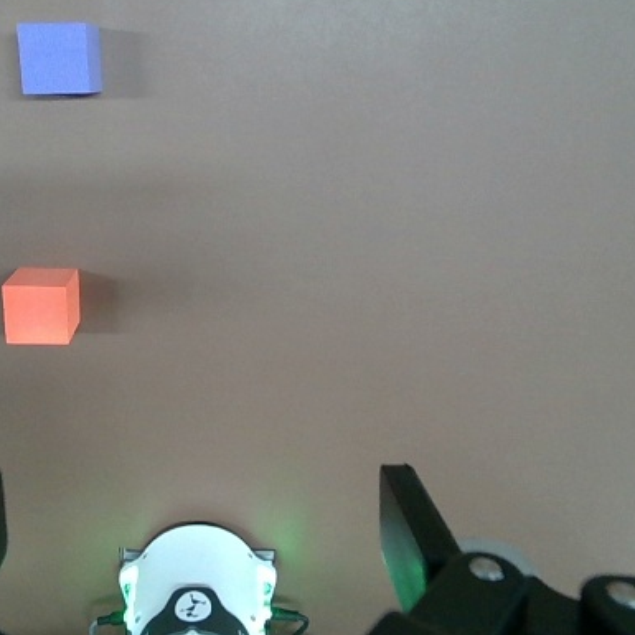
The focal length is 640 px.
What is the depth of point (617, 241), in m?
0.67
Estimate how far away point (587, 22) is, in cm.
61.1
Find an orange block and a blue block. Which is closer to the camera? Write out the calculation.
Orange block: pixel (42, 296), depth ≈ 61.7 cm
Blue block: pixel (60, 56), depth ≈ 55.6 cm
Comparison: 55.6 < 61.7
Answer: blue block
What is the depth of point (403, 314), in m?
0.69
